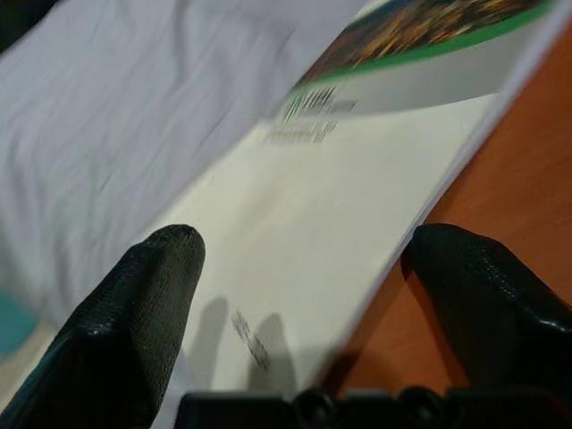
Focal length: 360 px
Please give distance of the spot at x=115, y=76 from the pillow seen at x=134, y=107. No need to be exact.
Answer:
62mm
the pillow seen at x=134, y=107 or the spot at x=180, y=210 nearer to camera
Answer:
the spot at x=180, y=210
Given the spot at x=275, y=334 and the spot at x=61, y=258, return the one farther from the camera.
Answer:
the spot at x=61, y=258
